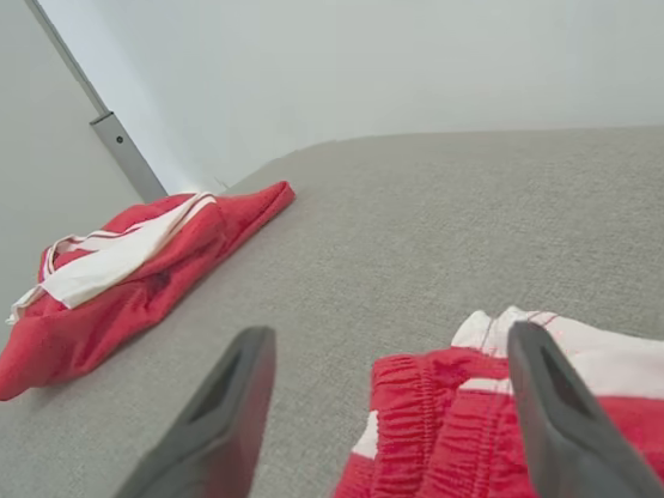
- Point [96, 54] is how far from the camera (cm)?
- The camera is 122.3 cm from point [96, 54].
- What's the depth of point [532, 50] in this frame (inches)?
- Roughly 23.0 in.
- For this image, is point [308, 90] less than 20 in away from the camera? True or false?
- false
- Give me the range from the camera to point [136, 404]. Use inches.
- 12.1 in.
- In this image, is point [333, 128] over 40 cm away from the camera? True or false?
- true
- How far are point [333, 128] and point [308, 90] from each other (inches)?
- The distance is about 2.3 in.
